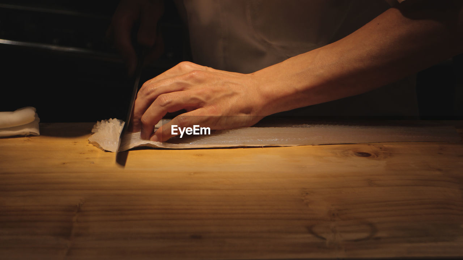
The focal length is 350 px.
Q: What's the camera depth reading for the sushi knife?
A: 433 millimeters
